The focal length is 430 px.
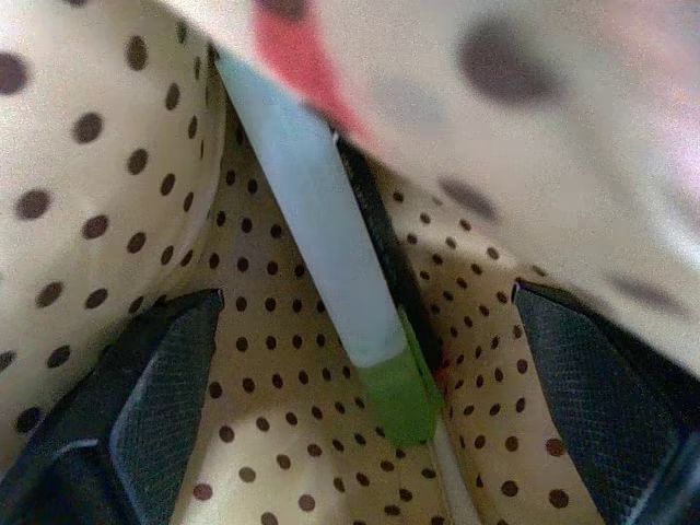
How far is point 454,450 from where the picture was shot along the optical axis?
12.0 centimetres

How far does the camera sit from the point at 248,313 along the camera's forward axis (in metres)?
0.119

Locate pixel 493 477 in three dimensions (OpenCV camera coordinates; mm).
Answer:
(39, 56, 109)

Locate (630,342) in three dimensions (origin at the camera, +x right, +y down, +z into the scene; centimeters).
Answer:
(4.6, 1.3, 6.8)

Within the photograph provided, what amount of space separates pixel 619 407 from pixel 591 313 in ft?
0.053

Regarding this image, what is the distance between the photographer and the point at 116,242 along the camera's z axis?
0.072m

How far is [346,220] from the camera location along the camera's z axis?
0.329 ft

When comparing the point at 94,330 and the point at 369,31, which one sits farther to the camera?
the point at 94,330

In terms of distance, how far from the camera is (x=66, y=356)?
0.225 ft

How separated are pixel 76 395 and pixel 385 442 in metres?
0.087

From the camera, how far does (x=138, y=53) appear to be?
0.061m

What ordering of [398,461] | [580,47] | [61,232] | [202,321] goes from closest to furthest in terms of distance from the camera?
[580,47], [61,232], [202,321], [398,461]

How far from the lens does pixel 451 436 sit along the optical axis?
12.2cm

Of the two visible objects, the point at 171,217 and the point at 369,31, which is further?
the point at 171,217

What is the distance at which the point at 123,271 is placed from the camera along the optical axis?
0.074 m

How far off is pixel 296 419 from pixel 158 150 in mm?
84

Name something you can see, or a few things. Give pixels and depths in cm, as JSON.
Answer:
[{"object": "pale marker", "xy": [327, 257], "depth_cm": 10.3}]

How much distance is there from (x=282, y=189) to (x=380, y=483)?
0.087 metres
